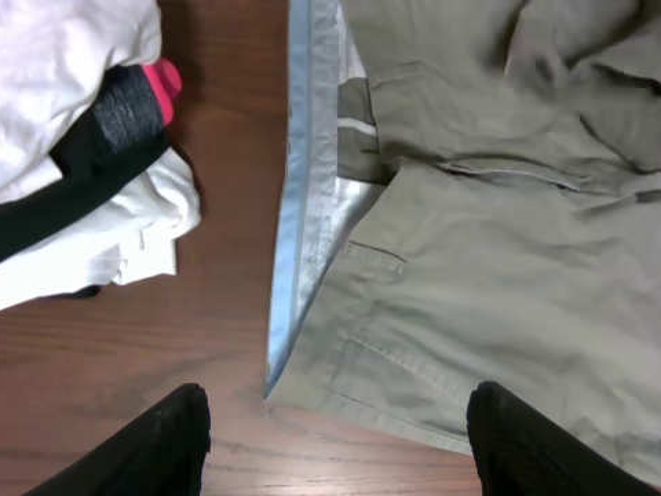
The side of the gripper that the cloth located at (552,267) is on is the right.
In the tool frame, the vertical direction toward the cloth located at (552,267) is down.
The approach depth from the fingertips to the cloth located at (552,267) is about 0.258 metres.
